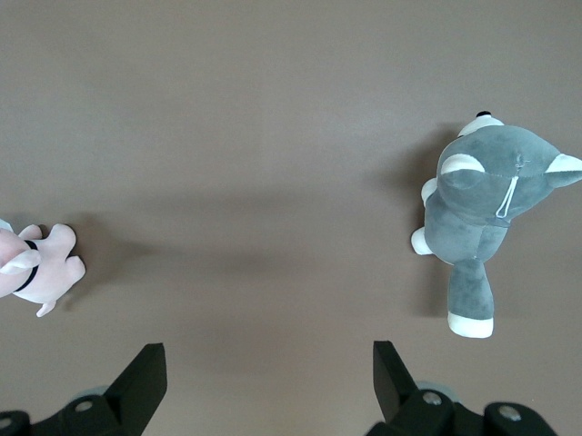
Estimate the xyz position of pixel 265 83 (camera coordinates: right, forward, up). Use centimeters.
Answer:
(-3.9, 50.1, 19.5)

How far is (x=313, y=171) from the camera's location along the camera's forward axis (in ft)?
1.703

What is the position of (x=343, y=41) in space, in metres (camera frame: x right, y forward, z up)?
(0.069, 0.485, 0.247)

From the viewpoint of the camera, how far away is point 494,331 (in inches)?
21.31

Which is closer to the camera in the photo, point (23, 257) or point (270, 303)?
point (23, 257)

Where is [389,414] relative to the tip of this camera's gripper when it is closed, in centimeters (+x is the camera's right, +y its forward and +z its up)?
(4.5, -4.1, -0.9)

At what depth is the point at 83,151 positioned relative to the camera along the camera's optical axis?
1.764 feet

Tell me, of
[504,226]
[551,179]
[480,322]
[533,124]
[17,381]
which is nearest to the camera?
[551,179]

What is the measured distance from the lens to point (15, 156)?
54.7 cm

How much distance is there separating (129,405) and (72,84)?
0.558 m

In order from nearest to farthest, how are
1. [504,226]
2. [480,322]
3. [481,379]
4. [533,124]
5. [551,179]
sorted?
[551,179], [504,226], [480,322], [533,124], [481,379]

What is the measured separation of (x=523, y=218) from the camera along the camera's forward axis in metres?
0.509

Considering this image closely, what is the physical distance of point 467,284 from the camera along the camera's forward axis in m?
0.430

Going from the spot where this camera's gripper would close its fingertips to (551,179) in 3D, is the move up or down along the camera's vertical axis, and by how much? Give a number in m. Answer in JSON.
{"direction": "up", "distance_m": 0.100}

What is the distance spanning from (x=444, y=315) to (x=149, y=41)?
60.1 cm

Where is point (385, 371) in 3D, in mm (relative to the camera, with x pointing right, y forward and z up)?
(33, 127, -56)

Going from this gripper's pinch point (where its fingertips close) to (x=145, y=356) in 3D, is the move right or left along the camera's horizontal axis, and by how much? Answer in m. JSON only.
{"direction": "left", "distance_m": 0.047}

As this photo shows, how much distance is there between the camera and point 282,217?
534 mm

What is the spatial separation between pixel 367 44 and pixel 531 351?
0.525 m

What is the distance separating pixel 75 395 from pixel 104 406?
0.656 m

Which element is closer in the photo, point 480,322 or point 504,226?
point 504,226

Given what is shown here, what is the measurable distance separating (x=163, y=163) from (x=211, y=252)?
0.153 metres

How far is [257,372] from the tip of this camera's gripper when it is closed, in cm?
46.3

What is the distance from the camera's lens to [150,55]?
50.6cm

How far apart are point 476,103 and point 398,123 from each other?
0.110 meters

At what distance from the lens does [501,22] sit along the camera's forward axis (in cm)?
46.6
